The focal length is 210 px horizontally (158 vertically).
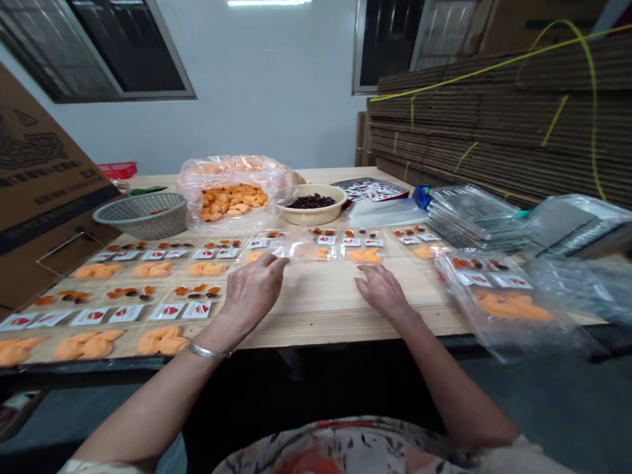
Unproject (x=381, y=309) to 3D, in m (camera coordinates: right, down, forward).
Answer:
(0.100, 0.148, 0.304)

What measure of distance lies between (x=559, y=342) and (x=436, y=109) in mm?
868

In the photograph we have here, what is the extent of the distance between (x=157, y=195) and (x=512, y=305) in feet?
3.237

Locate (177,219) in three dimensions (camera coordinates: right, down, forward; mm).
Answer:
(-417, -68, 646)

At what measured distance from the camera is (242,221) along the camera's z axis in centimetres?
70.7

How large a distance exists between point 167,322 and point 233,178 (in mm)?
542

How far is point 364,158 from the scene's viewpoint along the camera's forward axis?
1.881 meters

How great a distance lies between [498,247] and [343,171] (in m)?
1.058

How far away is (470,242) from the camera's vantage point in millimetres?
477

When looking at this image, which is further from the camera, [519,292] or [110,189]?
[110,189]

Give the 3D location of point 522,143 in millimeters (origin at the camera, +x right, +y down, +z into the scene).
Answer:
(521, -313, 504)

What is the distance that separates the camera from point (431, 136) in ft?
2.469

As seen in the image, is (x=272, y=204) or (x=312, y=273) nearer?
(x=312, y=273)

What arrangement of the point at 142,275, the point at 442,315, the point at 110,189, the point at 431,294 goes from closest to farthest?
1. the point at 442,315
2. the point at 431,294
3. the point at 142,275
4. the point at 110,189

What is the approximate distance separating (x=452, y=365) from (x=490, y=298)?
0.498ft

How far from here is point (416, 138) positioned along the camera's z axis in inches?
31.93

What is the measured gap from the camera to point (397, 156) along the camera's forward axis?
3.078 feet

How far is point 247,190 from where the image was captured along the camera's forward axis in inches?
32.07

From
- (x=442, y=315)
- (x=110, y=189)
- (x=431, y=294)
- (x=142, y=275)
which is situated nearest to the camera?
(x=442, y=315)

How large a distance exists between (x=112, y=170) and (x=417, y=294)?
1717 millimetres

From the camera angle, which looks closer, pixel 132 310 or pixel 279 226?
pixel 132 310

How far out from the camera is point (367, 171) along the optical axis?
4.000 ft

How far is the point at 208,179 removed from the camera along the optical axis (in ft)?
2.192
